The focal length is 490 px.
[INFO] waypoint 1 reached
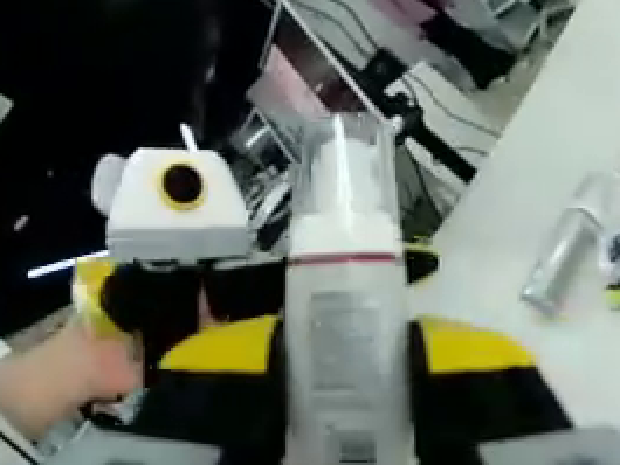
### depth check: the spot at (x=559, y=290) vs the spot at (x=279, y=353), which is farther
spot at (x=559, y=290)

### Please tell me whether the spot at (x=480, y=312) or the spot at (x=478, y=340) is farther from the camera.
spot at (x=480, y=312)

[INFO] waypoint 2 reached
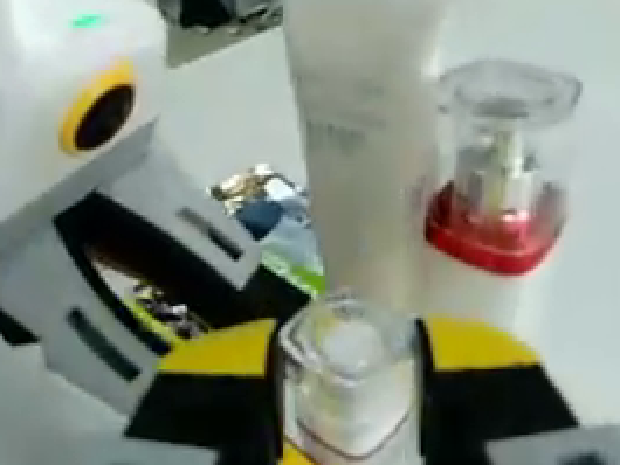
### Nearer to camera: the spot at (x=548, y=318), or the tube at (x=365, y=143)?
tube at (x=365, y=143)

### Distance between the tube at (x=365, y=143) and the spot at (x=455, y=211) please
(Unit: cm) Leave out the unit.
3.5

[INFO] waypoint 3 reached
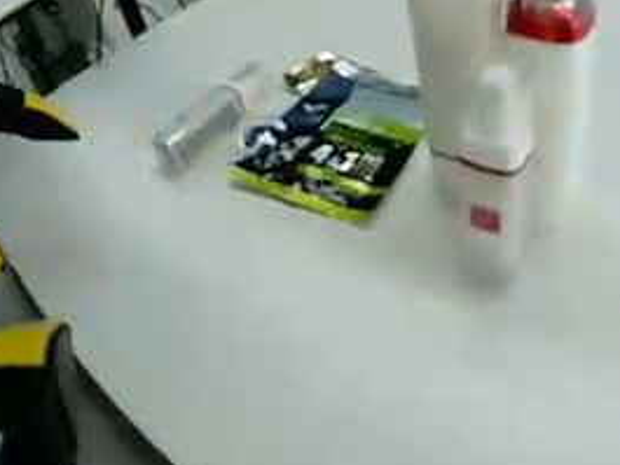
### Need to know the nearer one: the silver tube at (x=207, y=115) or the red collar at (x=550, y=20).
red collar

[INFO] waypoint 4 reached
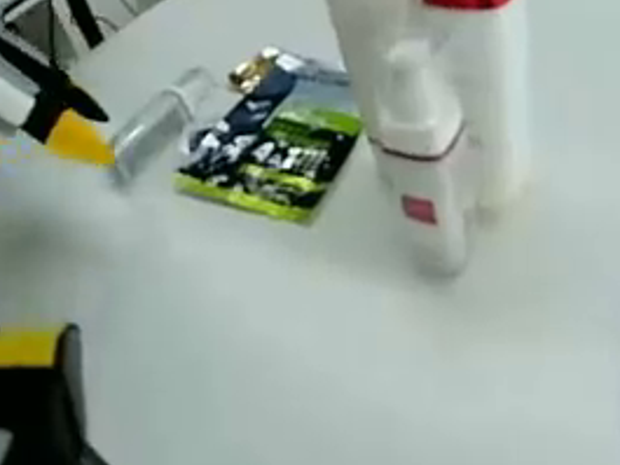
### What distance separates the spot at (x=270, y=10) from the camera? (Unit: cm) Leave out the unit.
51.3

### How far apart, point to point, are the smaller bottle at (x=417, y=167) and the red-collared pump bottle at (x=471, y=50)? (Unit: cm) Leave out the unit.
5.2

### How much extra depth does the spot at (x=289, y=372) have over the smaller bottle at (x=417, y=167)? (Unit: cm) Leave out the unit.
4.5

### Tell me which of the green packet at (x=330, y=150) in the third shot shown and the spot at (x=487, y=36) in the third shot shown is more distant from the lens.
green packet at (x=330, y=150) in the third shot shown

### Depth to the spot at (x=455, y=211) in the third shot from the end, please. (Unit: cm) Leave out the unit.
13.7

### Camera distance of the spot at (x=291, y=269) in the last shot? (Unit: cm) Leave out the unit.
26.4

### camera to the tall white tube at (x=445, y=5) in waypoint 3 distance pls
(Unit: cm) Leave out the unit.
20.2

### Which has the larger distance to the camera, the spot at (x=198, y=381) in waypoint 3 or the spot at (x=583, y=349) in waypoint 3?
spot at (x=198, y=381) in waypoint 3

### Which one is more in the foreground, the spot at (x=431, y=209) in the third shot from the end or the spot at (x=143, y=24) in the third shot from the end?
spot at (x=143, y=24) in the third shot from the end

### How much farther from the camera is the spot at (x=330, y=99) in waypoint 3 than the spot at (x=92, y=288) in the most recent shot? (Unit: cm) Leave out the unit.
8.8

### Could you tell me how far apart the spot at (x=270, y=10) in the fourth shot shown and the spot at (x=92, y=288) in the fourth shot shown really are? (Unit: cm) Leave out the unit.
37.4

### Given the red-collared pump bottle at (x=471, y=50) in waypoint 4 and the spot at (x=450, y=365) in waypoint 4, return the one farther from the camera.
spot at (x=450, y=365) in waypoint 4

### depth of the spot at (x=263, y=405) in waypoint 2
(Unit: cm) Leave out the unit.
8.3

